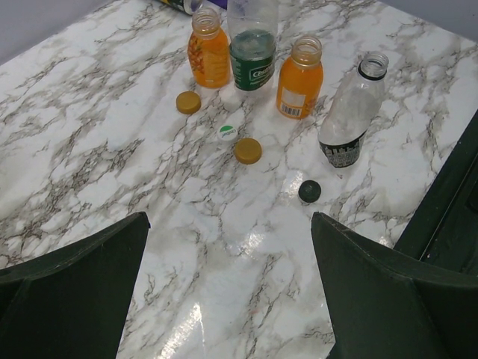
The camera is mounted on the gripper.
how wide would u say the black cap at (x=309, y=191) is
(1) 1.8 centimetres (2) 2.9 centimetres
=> (2) 2.9 centimetres
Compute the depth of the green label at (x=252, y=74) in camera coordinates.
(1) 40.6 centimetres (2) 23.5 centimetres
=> (1) 40.6 centimetres
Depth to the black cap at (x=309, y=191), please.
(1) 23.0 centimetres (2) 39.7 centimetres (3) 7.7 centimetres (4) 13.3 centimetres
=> (2) 39.7 centimetres
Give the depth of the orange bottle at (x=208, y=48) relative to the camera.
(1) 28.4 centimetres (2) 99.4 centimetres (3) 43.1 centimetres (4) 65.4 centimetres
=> (3) 43.1 centimetres
